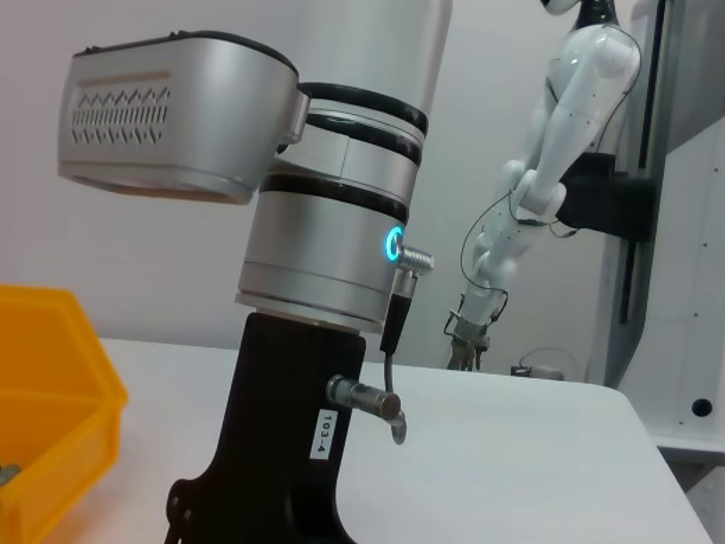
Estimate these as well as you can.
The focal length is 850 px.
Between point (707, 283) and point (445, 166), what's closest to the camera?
Point (707, 283).
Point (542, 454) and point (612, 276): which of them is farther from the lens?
Point (612, 276).
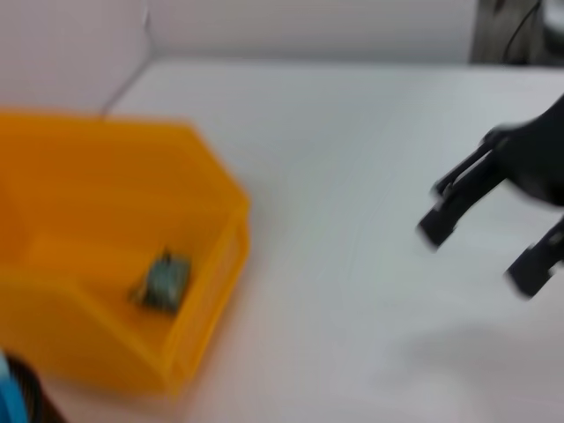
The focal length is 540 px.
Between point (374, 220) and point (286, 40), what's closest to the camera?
Point (374, 220).
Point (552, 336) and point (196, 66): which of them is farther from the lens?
Point (196, 66).
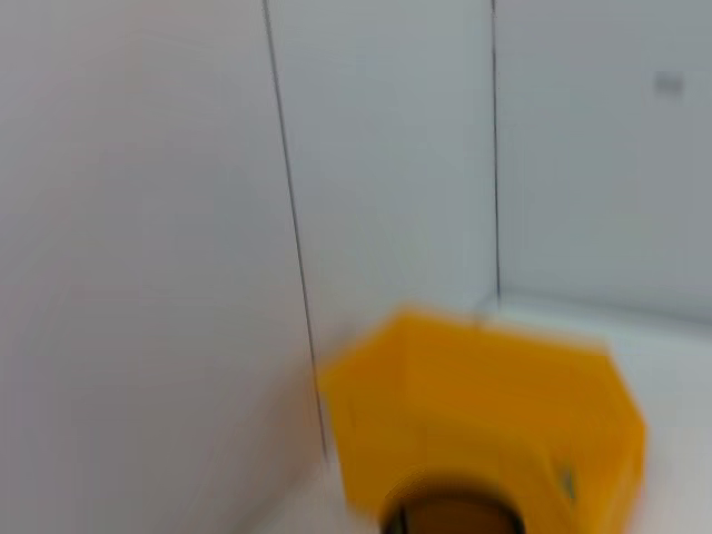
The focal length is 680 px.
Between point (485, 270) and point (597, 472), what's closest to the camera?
Point (597, 472).
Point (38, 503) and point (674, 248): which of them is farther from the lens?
Point (674, 248).
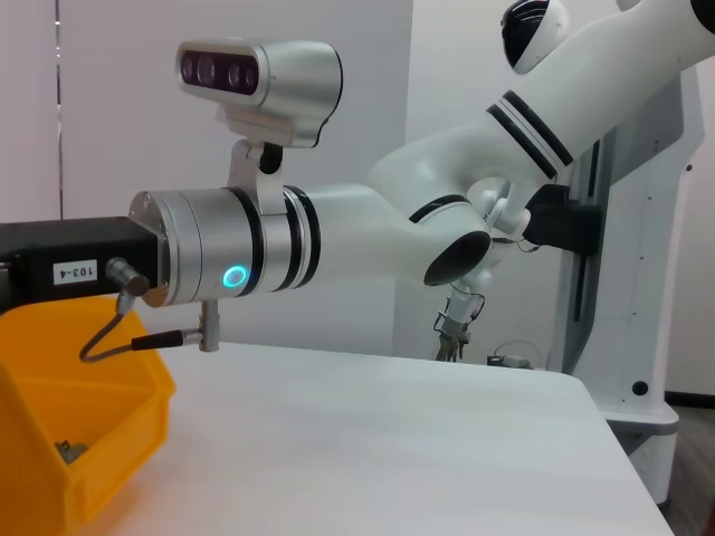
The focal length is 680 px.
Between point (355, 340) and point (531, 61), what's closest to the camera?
Point (355, 340).
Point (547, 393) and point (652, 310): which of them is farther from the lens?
Point (652, 310).
